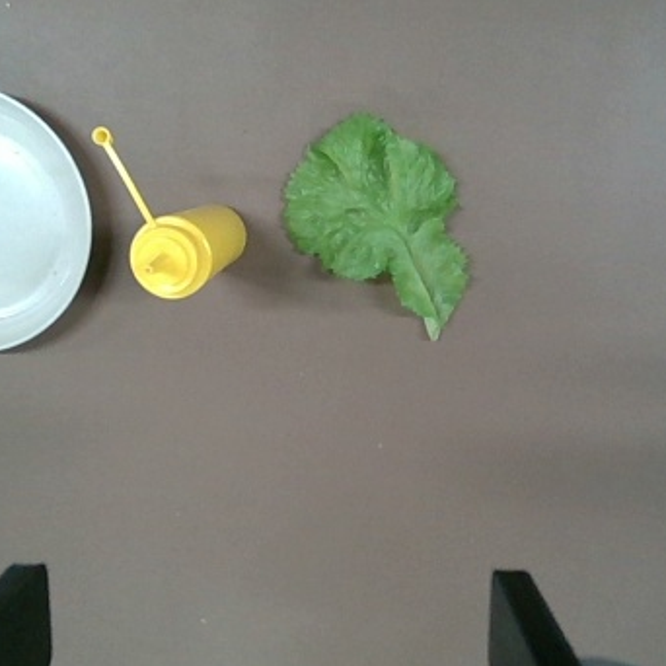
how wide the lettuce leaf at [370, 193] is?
~14.2 centimeters
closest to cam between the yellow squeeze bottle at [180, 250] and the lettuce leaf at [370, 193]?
The yellow squeeze bottle
